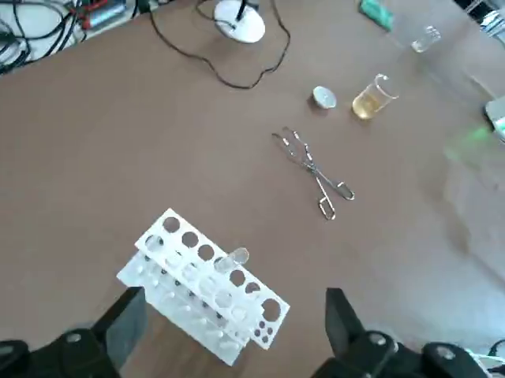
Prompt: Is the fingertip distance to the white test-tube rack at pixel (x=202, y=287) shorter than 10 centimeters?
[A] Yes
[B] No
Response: B

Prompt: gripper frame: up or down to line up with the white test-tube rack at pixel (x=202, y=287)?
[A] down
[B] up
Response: A

